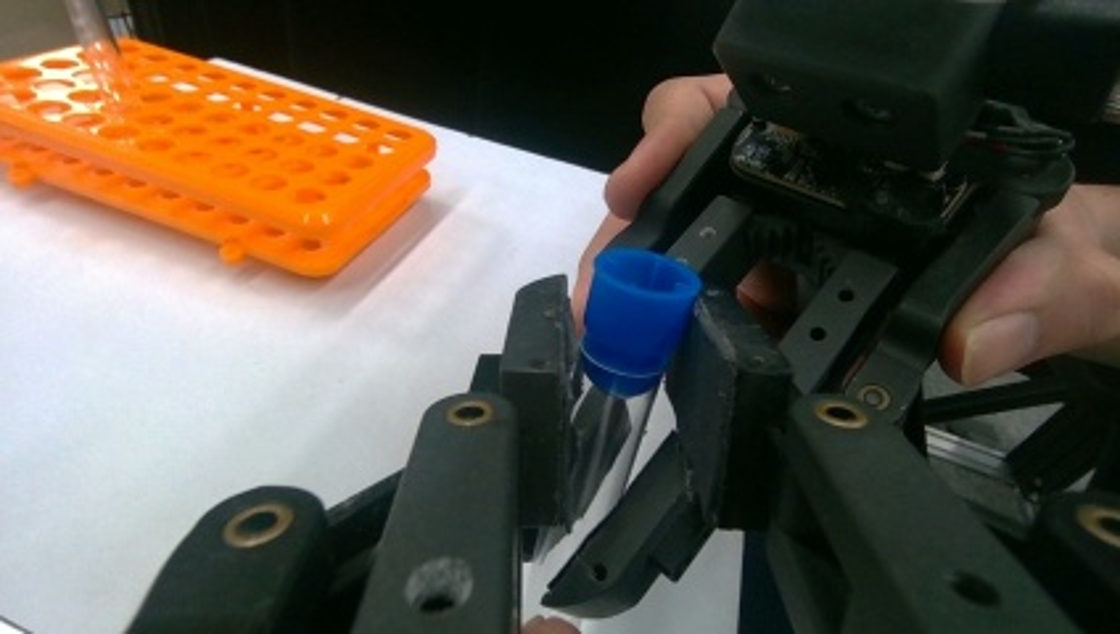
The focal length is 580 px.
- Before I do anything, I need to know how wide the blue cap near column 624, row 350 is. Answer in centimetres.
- 1.5 cm
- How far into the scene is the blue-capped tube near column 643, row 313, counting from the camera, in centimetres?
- 8.5 cm
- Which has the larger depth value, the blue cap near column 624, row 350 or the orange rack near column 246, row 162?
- the orange rack
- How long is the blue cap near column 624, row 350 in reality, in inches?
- 0.9 in
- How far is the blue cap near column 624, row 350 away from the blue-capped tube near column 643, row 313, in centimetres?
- 0.7 cm
